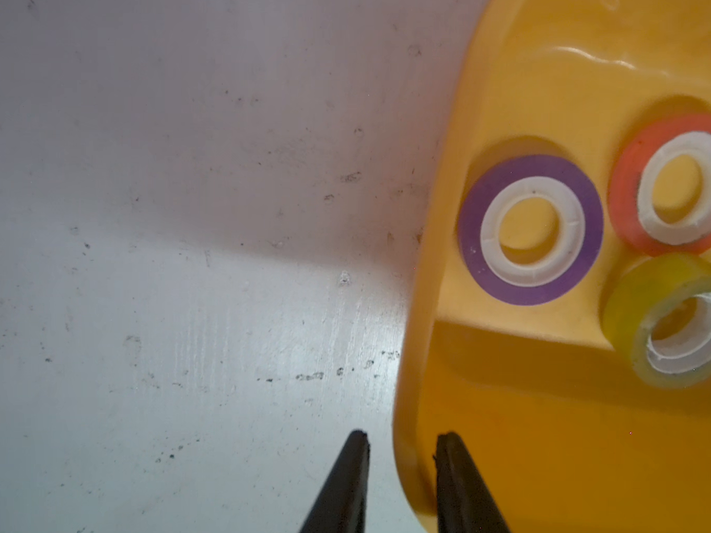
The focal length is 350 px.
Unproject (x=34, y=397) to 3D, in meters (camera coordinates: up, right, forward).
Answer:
(-0.051, -0.132, 0.166)

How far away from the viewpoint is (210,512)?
18.0 cm

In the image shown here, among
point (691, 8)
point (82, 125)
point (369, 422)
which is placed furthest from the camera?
point (369, 422)

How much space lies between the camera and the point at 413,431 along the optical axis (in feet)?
0.269

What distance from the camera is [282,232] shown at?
0.462ft

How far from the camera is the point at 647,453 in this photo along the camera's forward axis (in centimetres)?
13.1

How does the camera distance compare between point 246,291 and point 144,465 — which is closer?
point 246,291

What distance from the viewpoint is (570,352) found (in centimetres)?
14.8

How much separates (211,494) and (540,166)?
7.81 inches

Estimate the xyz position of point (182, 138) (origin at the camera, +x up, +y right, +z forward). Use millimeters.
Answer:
(43, -61, 134)

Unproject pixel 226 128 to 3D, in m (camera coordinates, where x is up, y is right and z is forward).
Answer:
(0.047, -0.045, 0.132)

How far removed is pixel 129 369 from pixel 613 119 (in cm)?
21.7

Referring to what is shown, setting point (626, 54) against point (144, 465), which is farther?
point (144, 465)

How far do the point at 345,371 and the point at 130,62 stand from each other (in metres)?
0.133

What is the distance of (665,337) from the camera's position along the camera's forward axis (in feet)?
0.439

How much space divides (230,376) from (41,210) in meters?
0.090

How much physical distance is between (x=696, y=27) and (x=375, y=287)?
0.450 feet

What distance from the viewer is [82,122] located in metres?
0.135

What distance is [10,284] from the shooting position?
0.153 meters

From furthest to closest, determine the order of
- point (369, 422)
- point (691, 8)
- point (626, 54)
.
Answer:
point (369, 422) > point (626, 54) > point (691, 8)

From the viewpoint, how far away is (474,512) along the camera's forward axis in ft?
0.213

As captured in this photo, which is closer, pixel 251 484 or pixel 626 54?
pixel 626 54

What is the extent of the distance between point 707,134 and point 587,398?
11.1 centimetres
